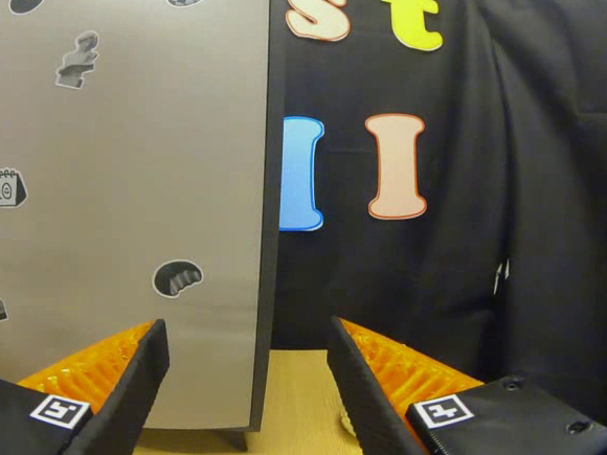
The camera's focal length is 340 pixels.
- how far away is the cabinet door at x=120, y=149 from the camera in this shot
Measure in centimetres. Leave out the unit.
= 21.4
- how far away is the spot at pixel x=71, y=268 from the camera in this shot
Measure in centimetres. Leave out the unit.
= 23.1
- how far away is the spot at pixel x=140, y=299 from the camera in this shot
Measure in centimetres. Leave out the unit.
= 25.7
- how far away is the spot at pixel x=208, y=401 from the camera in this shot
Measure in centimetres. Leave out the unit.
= 29.6
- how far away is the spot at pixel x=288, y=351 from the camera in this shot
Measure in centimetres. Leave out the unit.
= 74.6
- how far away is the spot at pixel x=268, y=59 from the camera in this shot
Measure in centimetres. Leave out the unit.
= 23.9
